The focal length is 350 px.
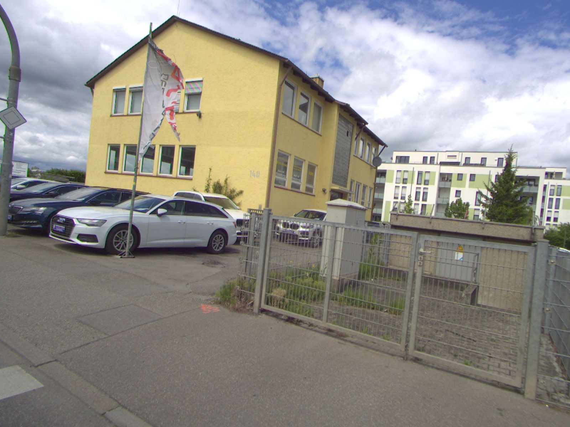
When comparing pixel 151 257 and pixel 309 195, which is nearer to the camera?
pixel 151 257

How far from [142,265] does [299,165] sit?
42.9ft

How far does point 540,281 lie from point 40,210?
35.2ft

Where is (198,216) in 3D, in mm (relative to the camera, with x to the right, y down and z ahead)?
(-2463, 87, 10295)

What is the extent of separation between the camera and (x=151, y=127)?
7.99m

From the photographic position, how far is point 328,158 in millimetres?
20122

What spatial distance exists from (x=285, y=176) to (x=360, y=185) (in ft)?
36.2

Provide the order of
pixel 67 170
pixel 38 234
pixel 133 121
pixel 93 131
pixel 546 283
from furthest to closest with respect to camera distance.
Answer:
pixel 67 170
pixel 93 131
pixel 133 121
pixel 38 234
pixel 546 283

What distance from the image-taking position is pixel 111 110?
2244cm

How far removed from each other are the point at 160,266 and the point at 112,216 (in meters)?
1.64

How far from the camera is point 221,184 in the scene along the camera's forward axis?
56.7 ft

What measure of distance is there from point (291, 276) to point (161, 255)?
4345 mm

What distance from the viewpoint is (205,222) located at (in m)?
9.94

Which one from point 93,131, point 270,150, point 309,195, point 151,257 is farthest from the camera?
point 93,131

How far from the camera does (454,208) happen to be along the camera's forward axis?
54.9 metres

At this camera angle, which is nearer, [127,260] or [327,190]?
[127,260]

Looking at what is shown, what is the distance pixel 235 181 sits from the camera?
17134mm

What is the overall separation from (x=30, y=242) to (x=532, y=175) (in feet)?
212

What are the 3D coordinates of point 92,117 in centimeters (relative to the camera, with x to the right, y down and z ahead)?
(-1222, -584, 2338)

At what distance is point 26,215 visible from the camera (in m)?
9.28

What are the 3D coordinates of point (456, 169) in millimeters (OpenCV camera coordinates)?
(30155, -7532, 60313)

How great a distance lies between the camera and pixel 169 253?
9.57m

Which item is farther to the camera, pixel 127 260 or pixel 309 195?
pixel 309 195
